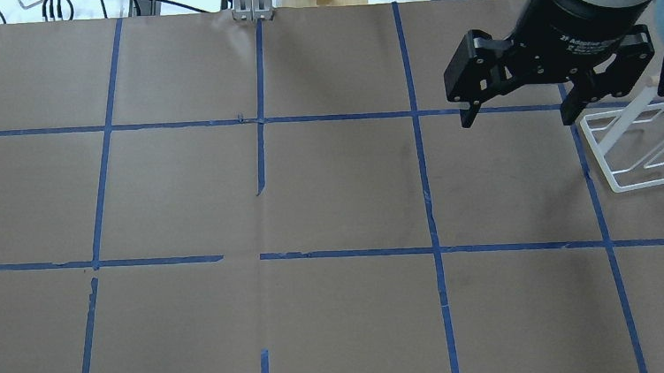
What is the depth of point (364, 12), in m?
1.060
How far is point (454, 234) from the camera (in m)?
0.880
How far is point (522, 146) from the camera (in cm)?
94.0
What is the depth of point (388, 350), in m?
0.817
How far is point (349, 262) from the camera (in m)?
0.871
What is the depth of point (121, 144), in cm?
98.1
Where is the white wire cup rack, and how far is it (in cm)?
(639, 146), 91.9 cm
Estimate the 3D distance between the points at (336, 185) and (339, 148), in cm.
6.4
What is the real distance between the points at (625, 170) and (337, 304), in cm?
47.6
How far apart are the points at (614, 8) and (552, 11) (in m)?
0.037
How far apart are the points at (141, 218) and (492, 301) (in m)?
0.512
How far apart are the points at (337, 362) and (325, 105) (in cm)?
42.2
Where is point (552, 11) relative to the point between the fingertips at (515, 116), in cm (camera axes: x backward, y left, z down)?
15.2, 4.0, -3.4
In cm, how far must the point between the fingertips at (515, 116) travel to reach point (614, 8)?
17.4
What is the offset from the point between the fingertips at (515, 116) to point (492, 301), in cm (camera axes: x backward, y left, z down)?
-26.4, -8.2, 18.7
